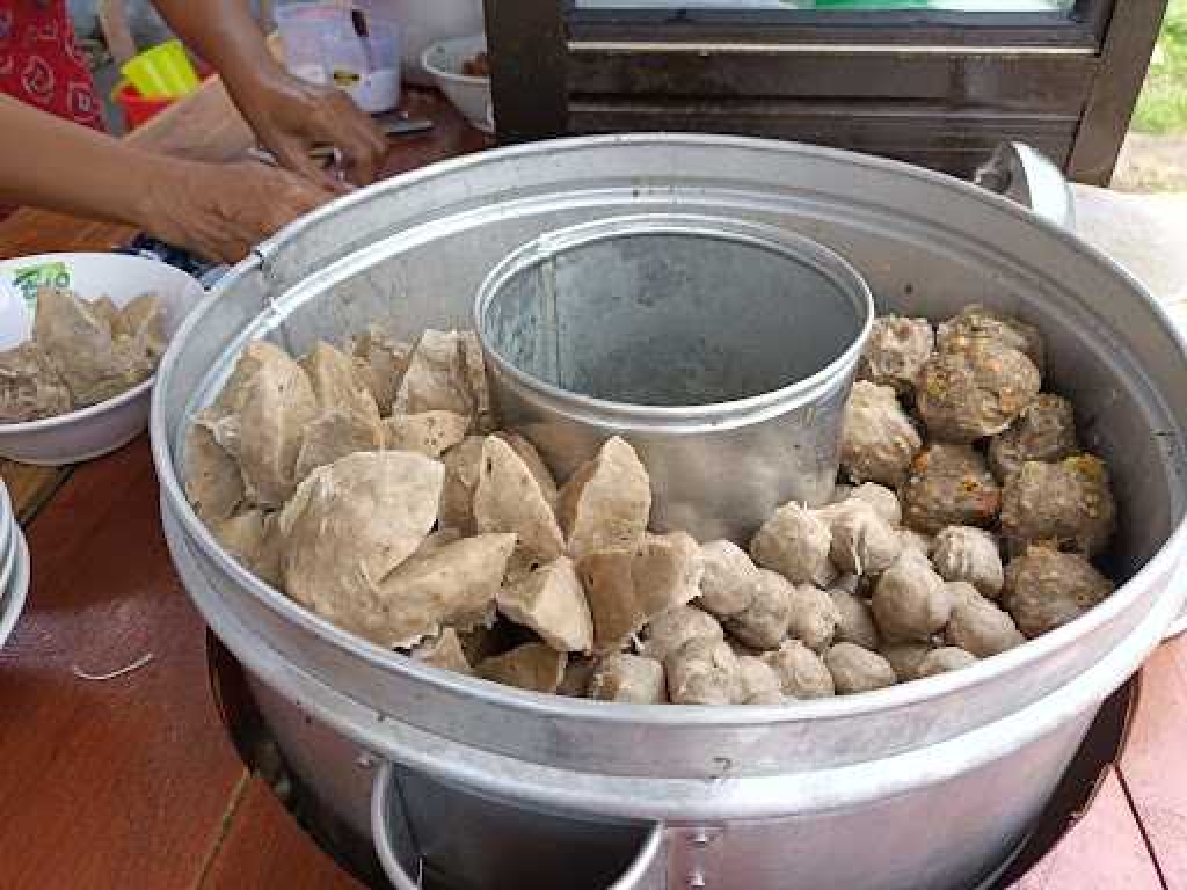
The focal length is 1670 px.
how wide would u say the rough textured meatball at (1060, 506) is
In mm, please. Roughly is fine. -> 48 millimetres
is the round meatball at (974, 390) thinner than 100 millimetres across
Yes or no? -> yes
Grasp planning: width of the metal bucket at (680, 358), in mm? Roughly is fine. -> 176 millimetres
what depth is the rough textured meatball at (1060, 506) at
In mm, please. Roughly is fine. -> 699 millimetres
